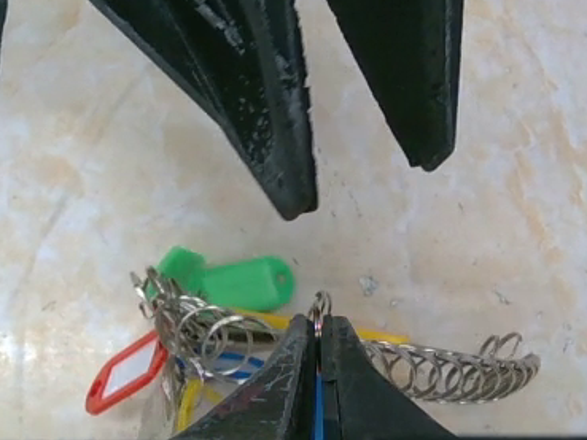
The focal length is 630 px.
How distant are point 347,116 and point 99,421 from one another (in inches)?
6.81

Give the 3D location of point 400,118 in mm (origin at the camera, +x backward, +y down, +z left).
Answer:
(-154, -25, -27)

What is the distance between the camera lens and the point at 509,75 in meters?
0.322

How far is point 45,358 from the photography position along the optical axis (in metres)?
0.251

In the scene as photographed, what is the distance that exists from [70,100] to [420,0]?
192mm

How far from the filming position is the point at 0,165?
269 millimetres

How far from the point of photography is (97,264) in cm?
26.4

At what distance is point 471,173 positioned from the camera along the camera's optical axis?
302 mm

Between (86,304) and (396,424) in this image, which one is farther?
(86,304)

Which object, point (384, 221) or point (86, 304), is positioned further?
point (384, 221)

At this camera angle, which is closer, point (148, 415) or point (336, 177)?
point (148, 415)

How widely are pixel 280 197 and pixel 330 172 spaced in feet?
0.517

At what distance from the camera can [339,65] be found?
308 millimetres

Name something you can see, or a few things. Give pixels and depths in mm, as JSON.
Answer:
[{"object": "red tag", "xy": [124, 372], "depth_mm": 238}]

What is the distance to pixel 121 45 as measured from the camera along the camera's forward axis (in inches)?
11.56

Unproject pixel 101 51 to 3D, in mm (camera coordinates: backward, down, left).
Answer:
(-291, -76, 86)

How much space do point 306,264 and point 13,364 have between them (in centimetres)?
12.4

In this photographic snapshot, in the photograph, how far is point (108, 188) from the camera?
0.274 m
